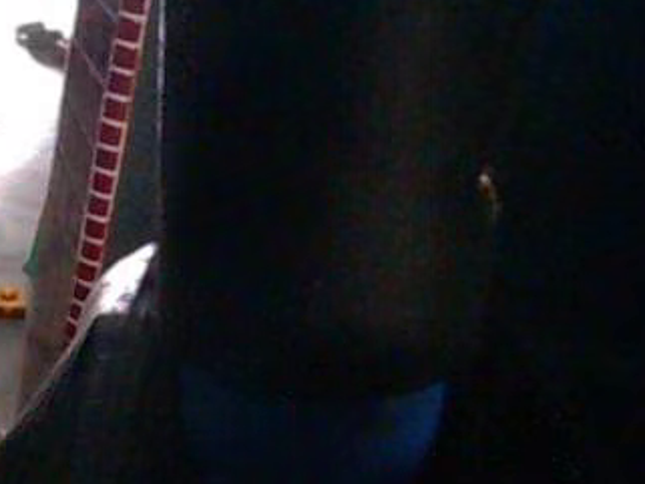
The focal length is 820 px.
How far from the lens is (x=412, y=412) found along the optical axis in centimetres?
6.5

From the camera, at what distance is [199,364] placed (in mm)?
64

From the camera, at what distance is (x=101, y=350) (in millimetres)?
66

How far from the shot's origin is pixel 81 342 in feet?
0.233

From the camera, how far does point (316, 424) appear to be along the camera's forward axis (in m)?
0.064

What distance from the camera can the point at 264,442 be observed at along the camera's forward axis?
6.5cm

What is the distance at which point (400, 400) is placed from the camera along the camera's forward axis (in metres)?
0.064
